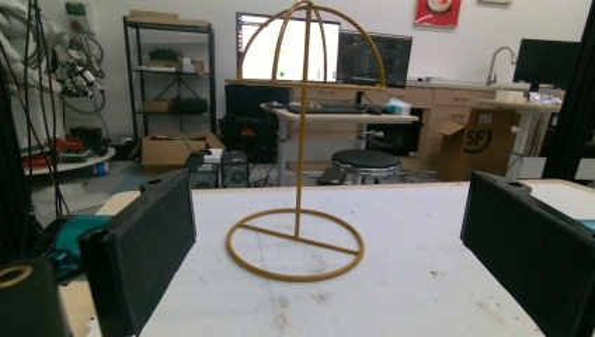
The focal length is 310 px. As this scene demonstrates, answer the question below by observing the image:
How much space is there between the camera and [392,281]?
0.970 feet

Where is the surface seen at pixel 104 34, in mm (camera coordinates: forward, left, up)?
(2862, 1831, 1270)

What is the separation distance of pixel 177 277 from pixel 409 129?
2.955 meters

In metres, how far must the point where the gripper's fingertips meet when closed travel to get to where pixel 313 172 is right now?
2.231

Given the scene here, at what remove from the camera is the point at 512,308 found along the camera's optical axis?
26.8 cm

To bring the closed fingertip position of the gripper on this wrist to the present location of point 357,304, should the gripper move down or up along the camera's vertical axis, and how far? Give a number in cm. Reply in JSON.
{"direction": "down", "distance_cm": 11.0}

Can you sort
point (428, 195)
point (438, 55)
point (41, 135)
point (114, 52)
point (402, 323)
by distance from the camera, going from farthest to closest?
point (438, 55) → point (114, 52) → point (41, 135) → point (428, 195) → point (402, 323)

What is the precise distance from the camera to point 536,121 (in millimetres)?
2415

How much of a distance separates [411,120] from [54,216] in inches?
84.57

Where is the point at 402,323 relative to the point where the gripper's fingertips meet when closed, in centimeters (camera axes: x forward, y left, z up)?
(13.0, -7.4, -11.7)

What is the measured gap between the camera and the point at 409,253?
34.7 cm

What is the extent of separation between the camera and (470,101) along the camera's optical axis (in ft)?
9.500

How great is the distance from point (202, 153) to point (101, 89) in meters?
1.435

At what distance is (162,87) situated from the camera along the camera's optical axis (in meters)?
3.108

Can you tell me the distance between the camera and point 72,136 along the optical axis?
2574 millimetres

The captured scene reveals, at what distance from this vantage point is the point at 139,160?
112.54 inches

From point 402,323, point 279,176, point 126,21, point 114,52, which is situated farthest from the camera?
point 114,52

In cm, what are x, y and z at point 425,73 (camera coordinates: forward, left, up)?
(326.2, -137.6, 101.9)

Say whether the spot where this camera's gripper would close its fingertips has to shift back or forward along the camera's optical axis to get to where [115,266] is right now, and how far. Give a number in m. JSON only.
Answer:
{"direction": "back", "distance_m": 0.056}

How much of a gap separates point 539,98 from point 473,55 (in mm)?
1227

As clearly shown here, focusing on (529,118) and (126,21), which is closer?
(529,118)

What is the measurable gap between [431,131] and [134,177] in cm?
270.0

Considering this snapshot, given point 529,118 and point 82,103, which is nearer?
point 529,118

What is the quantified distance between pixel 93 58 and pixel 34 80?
2.490 feet

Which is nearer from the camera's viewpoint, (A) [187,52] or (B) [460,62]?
(A) [187,52]

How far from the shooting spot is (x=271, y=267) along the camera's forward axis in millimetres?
308

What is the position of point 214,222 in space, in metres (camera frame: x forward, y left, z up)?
(0.397, 0.109, -0.070)
